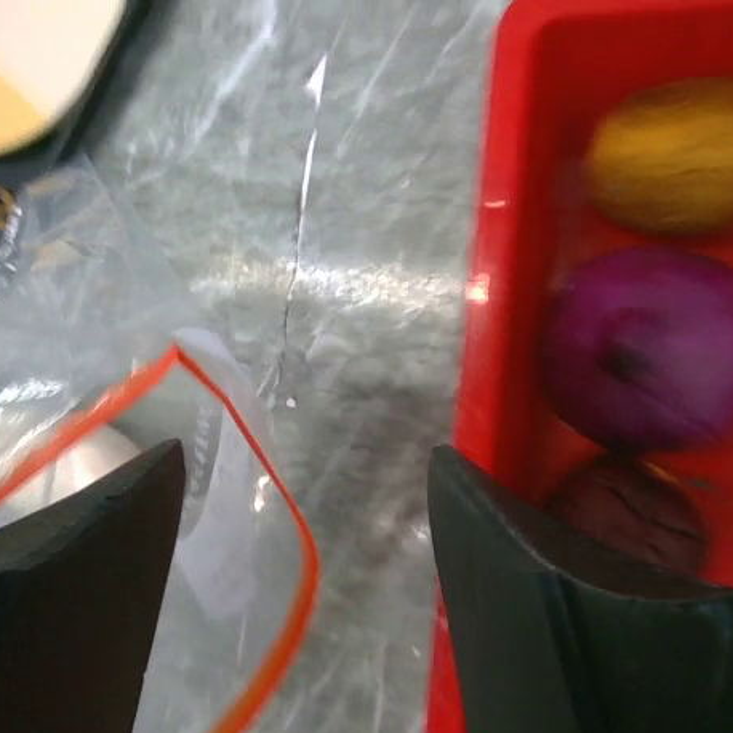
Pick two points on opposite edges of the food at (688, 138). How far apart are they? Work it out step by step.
Real span ~ 5.4 cm
Edges: (681, 82), (700, 233)
Apparent span = sqrt((700 - 681)**2 + (233 - 82)**2) = 152 px
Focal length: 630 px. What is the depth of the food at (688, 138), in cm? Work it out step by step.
Distance = focal length * real span / apparent span = 630 * 5.4 / 152 = 22.4 cm
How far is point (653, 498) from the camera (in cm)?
21.3
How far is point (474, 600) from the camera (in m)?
0.104
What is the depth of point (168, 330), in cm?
34.8
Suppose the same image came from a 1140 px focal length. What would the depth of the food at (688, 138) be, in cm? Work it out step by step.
Distance = focal length * real span / apparent span = 1140 * 5.4 / 152 = 40.5 cm
